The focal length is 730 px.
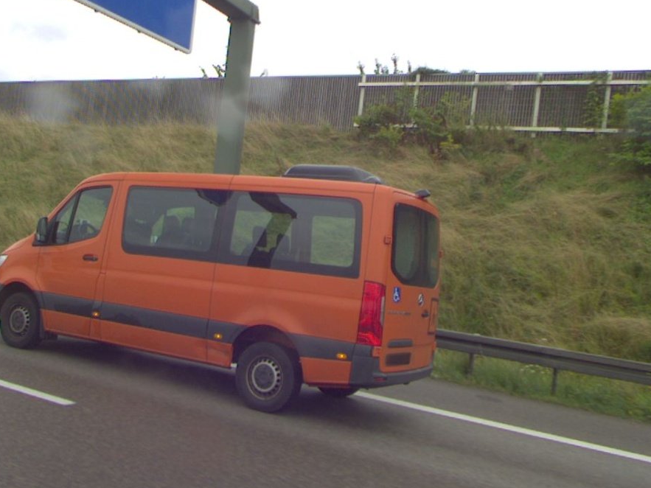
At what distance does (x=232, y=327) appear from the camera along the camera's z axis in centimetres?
744

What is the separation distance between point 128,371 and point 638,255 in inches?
491

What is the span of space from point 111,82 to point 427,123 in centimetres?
1605

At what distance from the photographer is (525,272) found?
16.8 m

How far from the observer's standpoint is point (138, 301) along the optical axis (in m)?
8.06

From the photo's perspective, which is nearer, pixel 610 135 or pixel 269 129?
pixel 610 135

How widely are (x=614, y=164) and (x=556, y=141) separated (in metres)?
3.31

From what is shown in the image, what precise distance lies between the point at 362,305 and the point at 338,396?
0.86 m

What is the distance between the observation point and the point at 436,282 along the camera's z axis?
6621 millimetres

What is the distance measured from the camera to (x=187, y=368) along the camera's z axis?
922 centimetres

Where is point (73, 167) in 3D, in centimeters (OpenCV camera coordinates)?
(-989, -288, 2772)

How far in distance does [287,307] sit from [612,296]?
10.8 m

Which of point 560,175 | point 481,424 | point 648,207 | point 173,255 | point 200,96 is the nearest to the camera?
point 173,255

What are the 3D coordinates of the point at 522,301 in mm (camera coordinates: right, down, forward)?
(4186, 1203, 16080)

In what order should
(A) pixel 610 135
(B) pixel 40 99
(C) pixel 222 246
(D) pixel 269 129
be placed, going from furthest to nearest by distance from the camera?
(B) pixel 40 99
(D) pixel 269 129
(A) pixel 610 135
(C) pixel 222 246

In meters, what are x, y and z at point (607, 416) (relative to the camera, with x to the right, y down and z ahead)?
(3.89, 2.32, 10.48)

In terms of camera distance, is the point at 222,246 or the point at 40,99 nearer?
the point at 222,246

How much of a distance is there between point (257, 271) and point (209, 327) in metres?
0.80

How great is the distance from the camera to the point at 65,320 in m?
8.58

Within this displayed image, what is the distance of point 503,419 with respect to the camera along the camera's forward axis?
29.3 ft

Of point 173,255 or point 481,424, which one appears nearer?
point 173,255

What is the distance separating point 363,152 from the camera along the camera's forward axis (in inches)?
960

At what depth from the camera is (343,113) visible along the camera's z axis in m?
27.5
